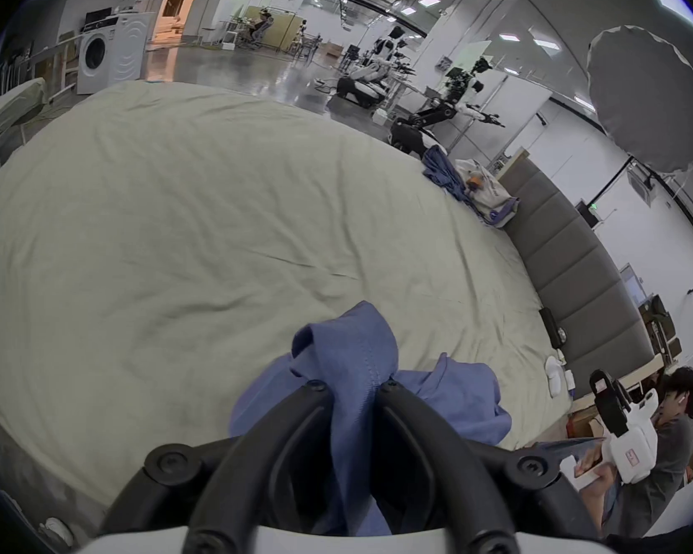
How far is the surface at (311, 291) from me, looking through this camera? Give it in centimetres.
34.5
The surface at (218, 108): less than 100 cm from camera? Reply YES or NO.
YES
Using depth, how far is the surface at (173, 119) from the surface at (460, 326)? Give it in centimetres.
89.1
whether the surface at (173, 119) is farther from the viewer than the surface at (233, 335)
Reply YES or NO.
YES
